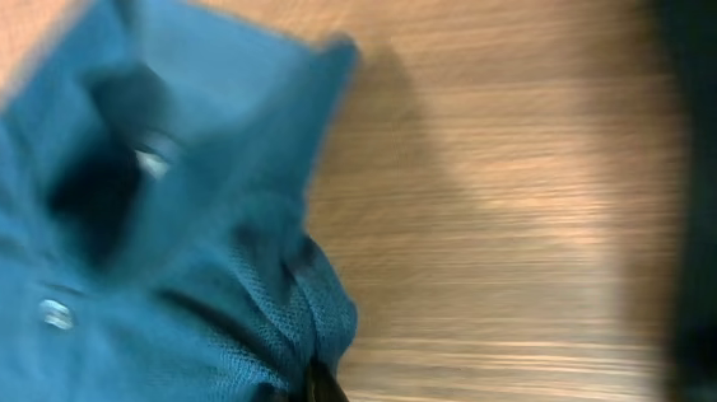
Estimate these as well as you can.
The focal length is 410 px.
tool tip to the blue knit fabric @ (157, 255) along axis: 0.09 m.
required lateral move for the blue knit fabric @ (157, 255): Left.
